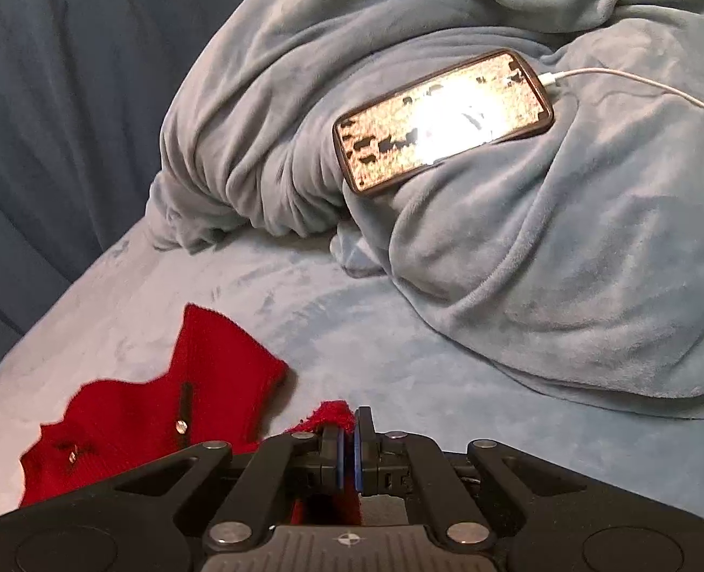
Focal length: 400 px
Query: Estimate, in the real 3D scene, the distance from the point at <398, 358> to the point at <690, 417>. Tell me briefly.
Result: About 24 cm.
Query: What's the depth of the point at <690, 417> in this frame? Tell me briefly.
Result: 18 cm from the camera.
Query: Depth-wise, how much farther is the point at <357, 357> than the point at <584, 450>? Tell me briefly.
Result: About 14 cm further away.
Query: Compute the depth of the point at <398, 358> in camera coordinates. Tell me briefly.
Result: Looks like 33 cm.
